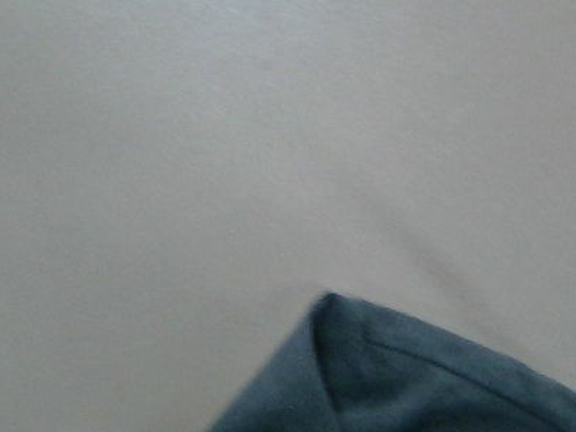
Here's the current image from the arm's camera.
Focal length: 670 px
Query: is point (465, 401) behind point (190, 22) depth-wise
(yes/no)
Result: No.
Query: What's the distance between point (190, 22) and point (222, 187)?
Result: That's roughly 69 millimeters.
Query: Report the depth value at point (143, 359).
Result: Roughly 246 millimeters.
